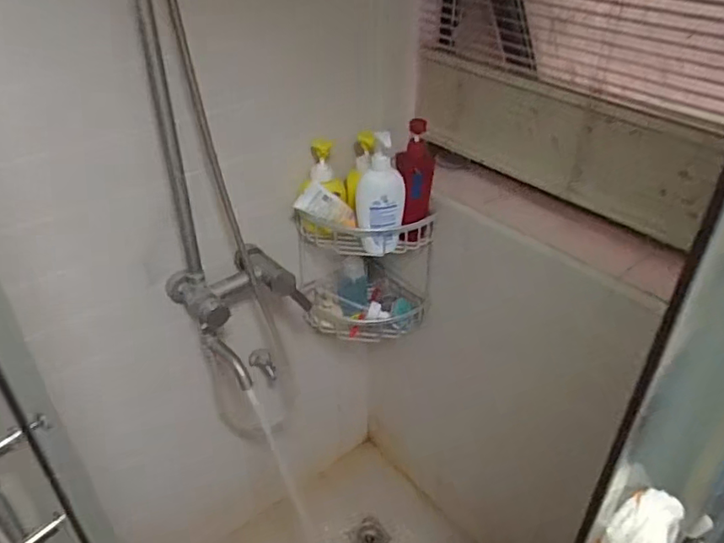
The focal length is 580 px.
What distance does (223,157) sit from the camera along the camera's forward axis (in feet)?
4.888

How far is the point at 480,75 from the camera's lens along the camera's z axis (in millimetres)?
1149

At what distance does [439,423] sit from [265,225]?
27.56 inches

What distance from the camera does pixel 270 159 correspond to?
146.5cm

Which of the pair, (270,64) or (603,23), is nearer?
(603,23)

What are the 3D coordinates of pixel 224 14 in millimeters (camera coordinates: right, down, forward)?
(-324, -604, 1364)

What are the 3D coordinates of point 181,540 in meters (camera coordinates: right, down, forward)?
(-0.397, 0.590, 1.274)

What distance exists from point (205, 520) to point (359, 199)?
79.5cm

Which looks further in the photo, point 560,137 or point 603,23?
point 603,23

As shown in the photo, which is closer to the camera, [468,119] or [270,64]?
[468,119]

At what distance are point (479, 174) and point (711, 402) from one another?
1.966 ft

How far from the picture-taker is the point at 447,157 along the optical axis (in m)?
1.253

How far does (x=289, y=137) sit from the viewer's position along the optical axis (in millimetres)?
1424

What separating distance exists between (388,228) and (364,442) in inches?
32.15

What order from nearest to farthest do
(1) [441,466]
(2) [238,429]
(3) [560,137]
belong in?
(3) [560,137] → (2) [238,429] → (1) [441,466]

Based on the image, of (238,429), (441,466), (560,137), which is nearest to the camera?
(560,137)

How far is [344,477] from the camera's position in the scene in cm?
165.9

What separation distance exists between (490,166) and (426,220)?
0.584 ft

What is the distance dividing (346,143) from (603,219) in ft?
1.968

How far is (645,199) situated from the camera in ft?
2.930

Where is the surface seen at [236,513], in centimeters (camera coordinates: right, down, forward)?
(-29.0, 55.8, 133.8)

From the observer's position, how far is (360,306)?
1.331 m

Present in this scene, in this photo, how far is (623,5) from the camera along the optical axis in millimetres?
1090
